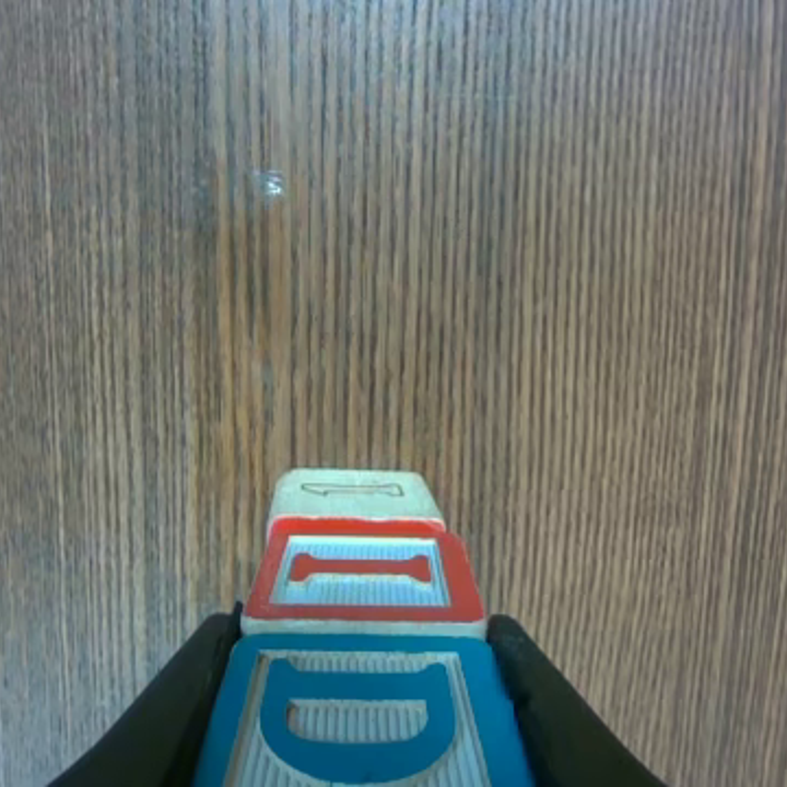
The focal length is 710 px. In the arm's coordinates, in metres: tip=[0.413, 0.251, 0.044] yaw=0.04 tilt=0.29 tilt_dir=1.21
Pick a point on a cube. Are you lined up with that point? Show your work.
Cube: at (353, 709)
Going straight down, the gripper lands at: (338, 516)
Offset right in the picture ≈ -0.004 m
Offset up in the picture ≈ 0.006 m, ignoring height (the point only appears below the landing spot because of the viewpoint)
Picture right, in the arm's axes = (cos(yaw), sin(yaw)) = (cos(0.04), sin(0.04)) = (0.999, 0.040)
Picture up, in the arm's axes = (-sin(yaw), cos(yaw)) = (-0.040, 0.999)
Move = offset right × picture right + offset up × picture up = -0.004 × (0.999, 0.040) + 0.006 × (-0.040, 0.999) = (-0.004, 0.006) m
New position = tip + move = (0.413, 0.251) + (-0.004, 0.006) = (0.409, 0.257) m
Length of the move = √((-0.004)² + 0.006²) = 0.007 m
Lined up (within 0.02 m)? 0.007 < 0.02, so yes
